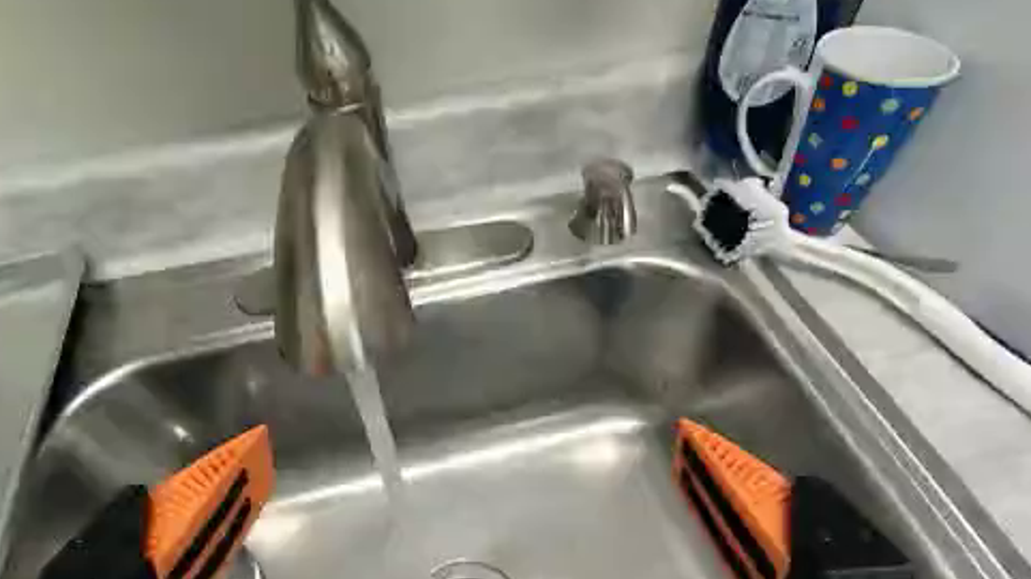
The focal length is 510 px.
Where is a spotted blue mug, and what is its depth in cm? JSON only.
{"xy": [873, 80], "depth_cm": 32.7}
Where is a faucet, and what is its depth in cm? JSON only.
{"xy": [346, 247], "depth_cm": 17.8}
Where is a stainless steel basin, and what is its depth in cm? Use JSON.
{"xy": [541, 387], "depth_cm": 51.1}
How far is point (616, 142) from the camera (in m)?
0.491
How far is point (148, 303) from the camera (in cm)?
43.4
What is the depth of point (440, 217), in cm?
47.7
